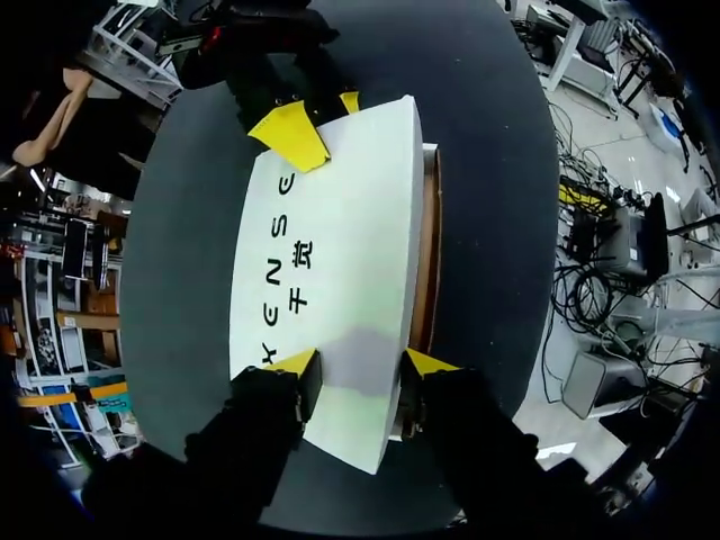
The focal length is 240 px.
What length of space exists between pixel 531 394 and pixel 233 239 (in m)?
1.076

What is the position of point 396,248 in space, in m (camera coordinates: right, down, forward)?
(0.014, -0.007, 0.095)

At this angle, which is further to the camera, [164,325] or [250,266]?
[164,325]

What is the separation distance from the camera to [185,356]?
228 millimetres

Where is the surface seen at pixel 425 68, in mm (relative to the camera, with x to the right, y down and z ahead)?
(67, -206, 180)

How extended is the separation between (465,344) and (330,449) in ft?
0.383

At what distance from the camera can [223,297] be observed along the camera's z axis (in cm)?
21.2

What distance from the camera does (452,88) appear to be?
171mm

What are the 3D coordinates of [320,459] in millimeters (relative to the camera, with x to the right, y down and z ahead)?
(-41, 193, 174)

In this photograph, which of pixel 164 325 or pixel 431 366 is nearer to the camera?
pixel 431 366

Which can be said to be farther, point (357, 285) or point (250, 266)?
point (250, 266)

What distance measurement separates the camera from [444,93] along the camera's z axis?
173 mm

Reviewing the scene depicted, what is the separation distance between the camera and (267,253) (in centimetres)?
13.9

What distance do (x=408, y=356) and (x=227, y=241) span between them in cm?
20.8

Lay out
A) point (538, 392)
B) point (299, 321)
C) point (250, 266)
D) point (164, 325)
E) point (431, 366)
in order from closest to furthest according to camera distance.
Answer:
point (431, 366) → point (299, 321) → point (250, 266) → point (164, 325) → point (538, 392)

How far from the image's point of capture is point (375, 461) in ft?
0.303

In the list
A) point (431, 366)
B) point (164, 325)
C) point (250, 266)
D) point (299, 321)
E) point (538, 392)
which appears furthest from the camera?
point (538, 392)

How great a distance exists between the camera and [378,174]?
4.11 inches

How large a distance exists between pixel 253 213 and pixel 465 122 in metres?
0.189

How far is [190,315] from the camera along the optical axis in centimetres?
22.6

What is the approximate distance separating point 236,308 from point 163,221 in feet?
0.829

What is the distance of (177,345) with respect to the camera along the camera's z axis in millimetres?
234
